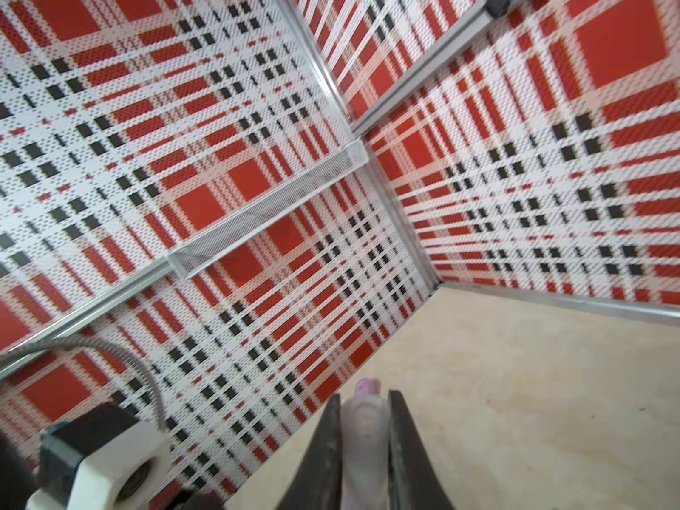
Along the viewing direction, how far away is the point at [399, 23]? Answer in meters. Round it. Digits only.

0.48

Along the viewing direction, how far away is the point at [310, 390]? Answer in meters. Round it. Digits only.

0.71

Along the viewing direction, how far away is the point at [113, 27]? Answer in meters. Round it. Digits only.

0.57

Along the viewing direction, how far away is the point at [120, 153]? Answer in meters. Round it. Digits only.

0.58

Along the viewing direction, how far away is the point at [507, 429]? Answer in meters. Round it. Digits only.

0.37

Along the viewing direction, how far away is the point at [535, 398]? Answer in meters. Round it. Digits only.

0.37

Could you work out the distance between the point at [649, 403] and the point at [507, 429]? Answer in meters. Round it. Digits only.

0.16

